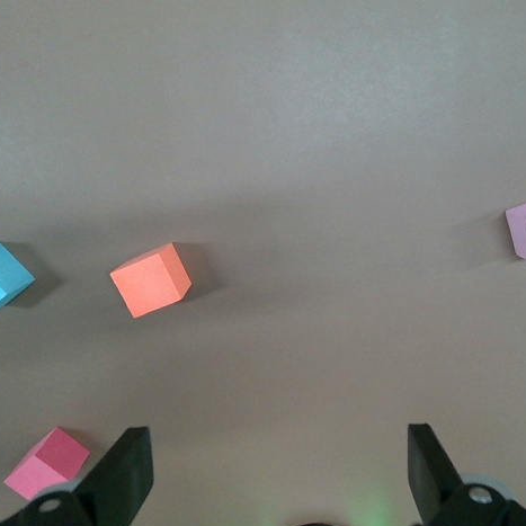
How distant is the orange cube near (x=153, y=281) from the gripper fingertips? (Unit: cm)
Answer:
It measures 37.0 cm.
